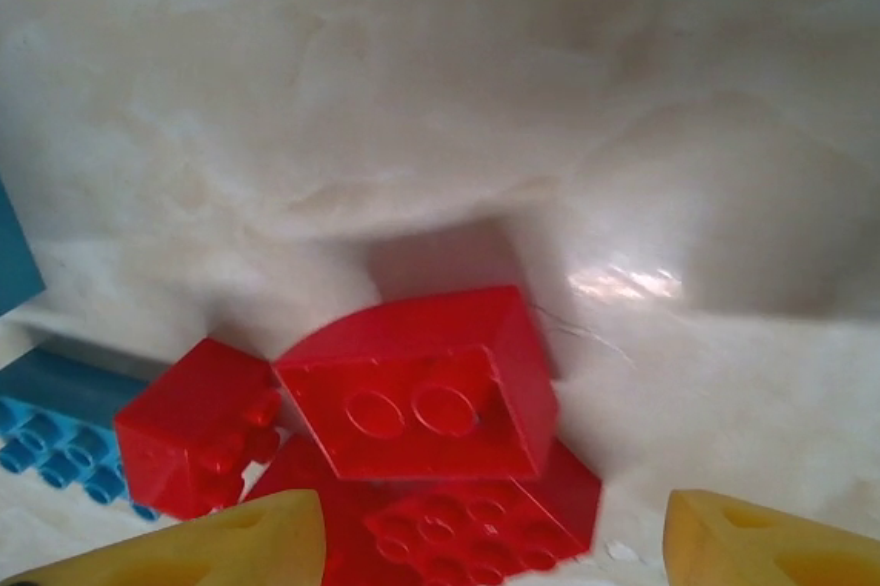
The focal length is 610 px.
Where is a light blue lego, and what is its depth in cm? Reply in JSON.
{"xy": [57, 403], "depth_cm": 16.7}
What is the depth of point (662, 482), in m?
0.138
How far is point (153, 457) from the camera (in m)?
0.136
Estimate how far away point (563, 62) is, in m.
0.096
